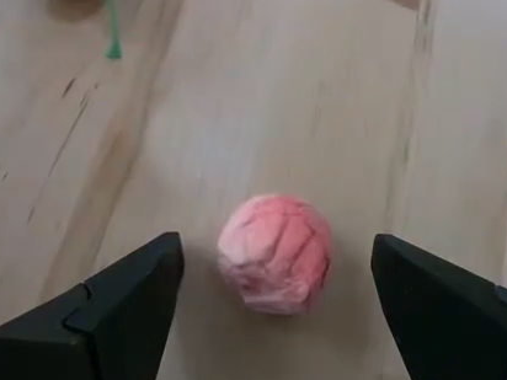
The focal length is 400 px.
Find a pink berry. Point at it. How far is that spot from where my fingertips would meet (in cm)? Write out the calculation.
Where the fingertips would meet: pixel (284, 255), depth ≈ 11.0 cm
Pink berry: pixel (276, 253), depth ≈ 8.8 cm
Ahead = object depth − fingertip depth = 8.8 − 11.0 = -2.2 cm
Right of the fingertips ≈ -0.4 cm
Down from the fingertips ≈ -0.4 cm
Total distance = √(ahead² + right² + down²) = √((-2.2)² + (-0.4)² + (-0.4)²) = 2.3 cm
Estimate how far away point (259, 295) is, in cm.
9.3
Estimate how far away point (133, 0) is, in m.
0.118
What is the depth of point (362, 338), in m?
0.110
